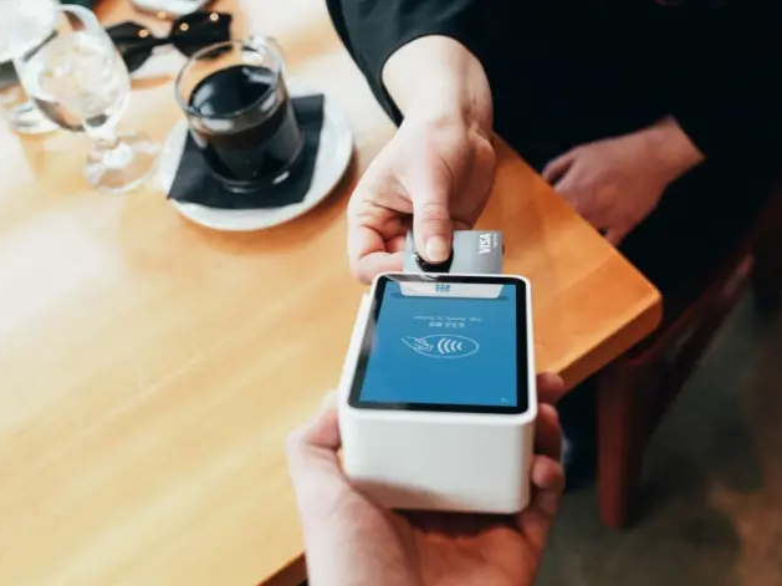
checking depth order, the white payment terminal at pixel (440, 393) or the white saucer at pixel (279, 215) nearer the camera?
the white payment terminal

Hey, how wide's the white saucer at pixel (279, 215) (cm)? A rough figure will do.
~14 cm

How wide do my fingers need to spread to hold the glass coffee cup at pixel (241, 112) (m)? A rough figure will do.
~0.08 m

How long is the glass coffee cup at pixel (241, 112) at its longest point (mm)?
~112 mm

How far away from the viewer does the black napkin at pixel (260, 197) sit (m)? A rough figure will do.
~0.99 m

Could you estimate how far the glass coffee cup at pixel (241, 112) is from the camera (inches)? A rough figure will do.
~38 in

